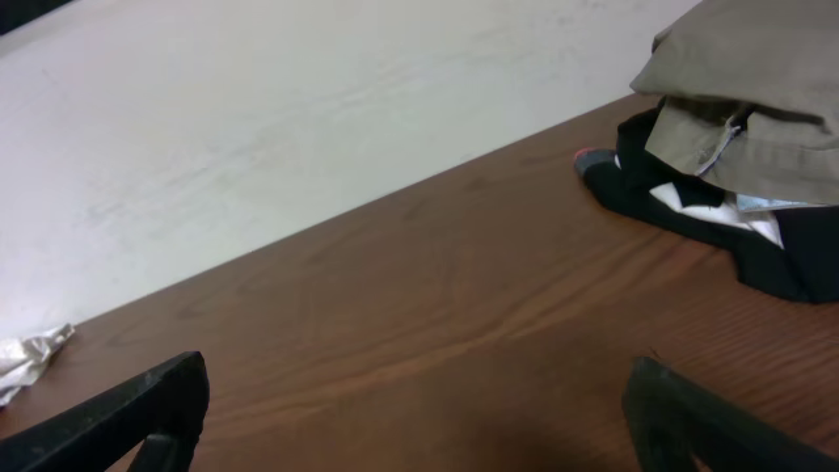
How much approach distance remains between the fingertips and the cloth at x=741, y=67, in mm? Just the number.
221

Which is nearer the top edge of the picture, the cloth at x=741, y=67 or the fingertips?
the cloth at x=741, y=67

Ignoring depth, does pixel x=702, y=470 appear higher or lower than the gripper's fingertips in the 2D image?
lower

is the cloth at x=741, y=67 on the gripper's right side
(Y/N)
Y

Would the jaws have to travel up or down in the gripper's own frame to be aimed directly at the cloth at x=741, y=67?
up

